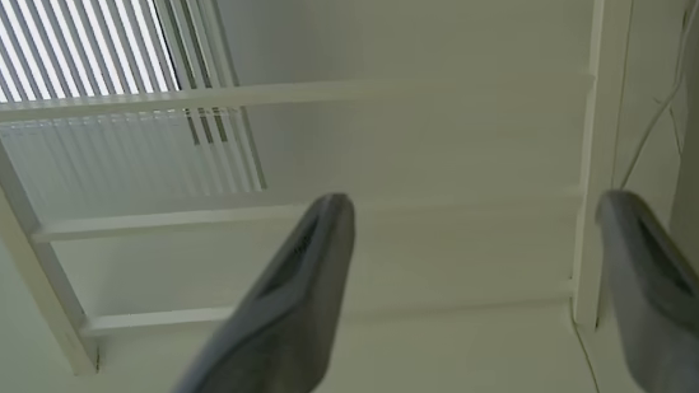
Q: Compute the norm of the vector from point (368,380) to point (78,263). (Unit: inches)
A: 22.0in
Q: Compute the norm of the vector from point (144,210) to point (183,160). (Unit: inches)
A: 5.3in
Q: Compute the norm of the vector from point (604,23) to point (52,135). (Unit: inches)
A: 36.1in
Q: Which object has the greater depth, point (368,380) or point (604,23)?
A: point (368,380)
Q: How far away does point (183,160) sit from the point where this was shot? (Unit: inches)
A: 44.9in
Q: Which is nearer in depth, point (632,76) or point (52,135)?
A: point (632,76)
